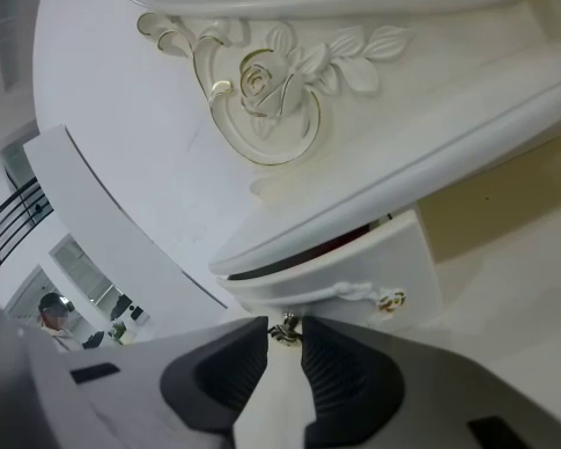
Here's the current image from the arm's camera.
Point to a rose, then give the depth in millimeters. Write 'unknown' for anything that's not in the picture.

[258, 86], 139 millimeters

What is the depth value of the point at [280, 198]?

237 millimeters

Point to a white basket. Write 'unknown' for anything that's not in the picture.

unknown

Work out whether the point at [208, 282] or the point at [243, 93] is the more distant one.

the point at [208, 282]

